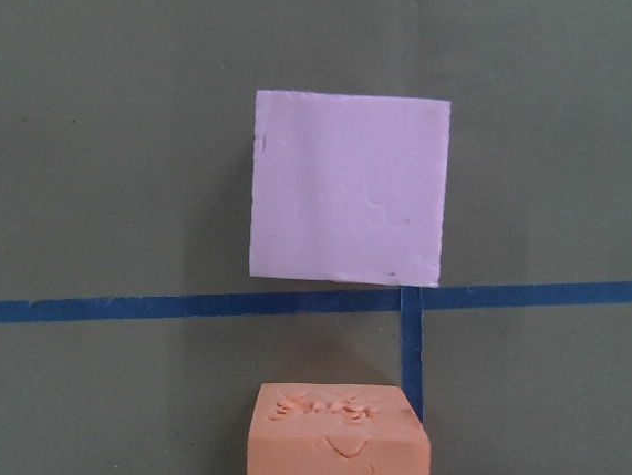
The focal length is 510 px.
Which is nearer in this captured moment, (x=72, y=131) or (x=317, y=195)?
(x=317, y=195)

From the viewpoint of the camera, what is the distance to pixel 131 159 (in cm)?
22.0

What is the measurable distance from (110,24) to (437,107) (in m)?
0.144

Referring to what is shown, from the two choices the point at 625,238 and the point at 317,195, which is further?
the point at 625,238

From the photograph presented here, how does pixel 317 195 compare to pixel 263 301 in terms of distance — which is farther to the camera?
pixel 263 301

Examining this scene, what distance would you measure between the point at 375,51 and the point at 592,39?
0.311 ft

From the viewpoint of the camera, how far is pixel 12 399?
0.223 metres

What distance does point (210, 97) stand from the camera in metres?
0.220

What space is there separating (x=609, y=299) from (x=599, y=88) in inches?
3.69

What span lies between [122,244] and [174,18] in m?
0.098

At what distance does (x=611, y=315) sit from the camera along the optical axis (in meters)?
0.232

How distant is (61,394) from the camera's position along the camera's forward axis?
22.3cm

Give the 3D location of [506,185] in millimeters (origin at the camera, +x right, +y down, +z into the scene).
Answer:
(84, -23, 227)

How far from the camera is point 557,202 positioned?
0.750ft

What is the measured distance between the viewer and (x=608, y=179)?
22.9cm

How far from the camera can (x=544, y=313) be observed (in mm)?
230

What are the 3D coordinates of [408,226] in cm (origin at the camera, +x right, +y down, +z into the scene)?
(3.0, -0.4, 16.7)

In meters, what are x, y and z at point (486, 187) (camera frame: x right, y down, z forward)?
(0.075, -0.022, 0.227)

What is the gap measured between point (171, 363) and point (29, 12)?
0.160 metres

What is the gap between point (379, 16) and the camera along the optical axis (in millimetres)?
221

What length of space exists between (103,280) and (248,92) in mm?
103
